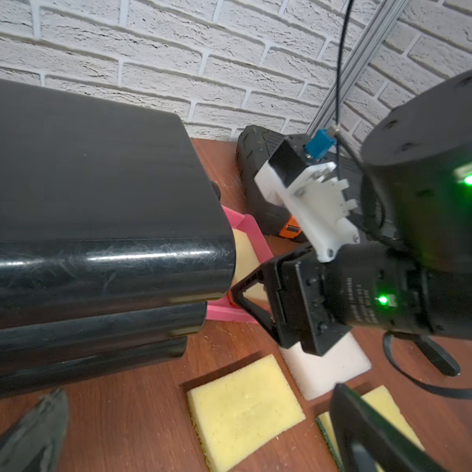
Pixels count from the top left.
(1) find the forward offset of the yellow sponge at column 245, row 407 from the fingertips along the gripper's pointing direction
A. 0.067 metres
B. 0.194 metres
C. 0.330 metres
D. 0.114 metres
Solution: D. 0.114 metres
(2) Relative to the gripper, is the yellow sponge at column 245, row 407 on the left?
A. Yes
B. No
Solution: B. No
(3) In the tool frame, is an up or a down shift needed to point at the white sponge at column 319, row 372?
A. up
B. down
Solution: B. down
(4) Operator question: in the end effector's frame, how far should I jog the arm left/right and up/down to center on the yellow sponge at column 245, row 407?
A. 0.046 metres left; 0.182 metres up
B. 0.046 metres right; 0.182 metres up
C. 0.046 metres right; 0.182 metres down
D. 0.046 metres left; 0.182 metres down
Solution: C. 0.046 metres right; 0.182 metres down
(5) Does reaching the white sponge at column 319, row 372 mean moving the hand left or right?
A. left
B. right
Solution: B. right
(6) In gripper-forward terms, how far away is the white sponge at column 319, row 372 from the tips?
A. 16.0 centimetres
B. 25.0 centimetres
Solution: A. 16.0 centimetres
